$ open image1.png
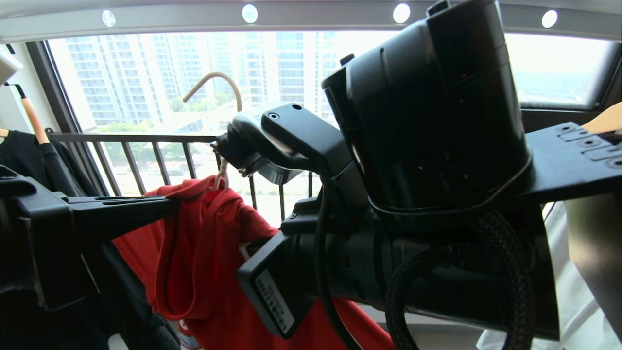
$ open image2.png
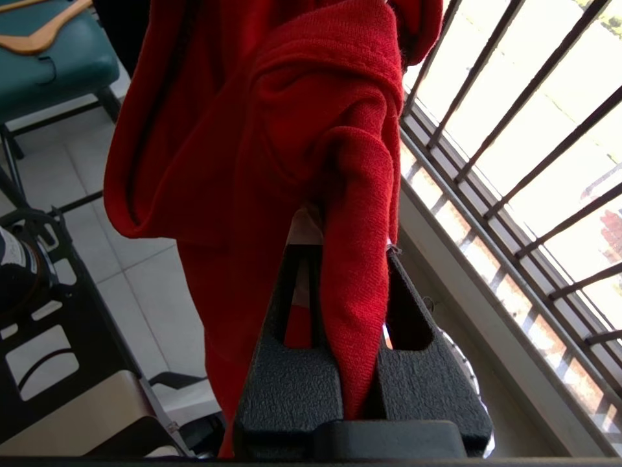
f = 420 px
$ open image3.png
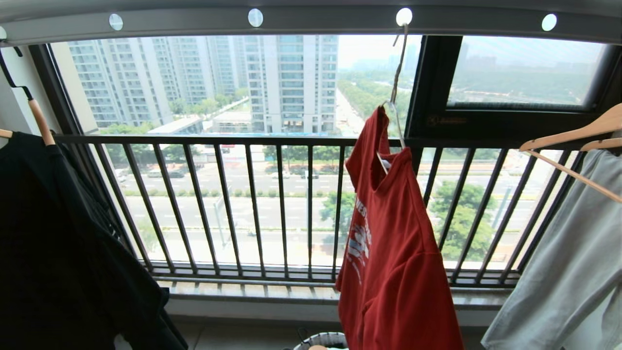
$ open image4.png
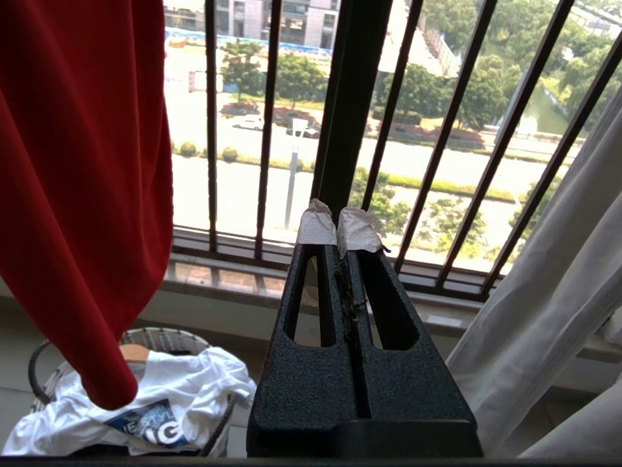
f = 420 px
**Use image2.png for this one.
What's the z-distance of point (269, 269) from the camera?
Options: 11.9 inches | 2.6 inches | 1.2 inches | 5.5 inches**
5.5 inches

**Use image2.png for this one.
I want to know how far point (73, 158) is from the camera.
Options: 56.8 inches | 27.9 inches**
56.8 inches

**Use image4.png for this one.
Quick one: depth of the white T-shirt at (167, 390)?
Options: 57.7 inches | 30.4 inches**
30.4 inches

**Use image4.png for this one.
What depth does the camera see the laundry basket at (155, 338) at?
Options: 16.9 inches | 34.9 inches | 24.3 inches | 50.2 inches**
34.9 inches

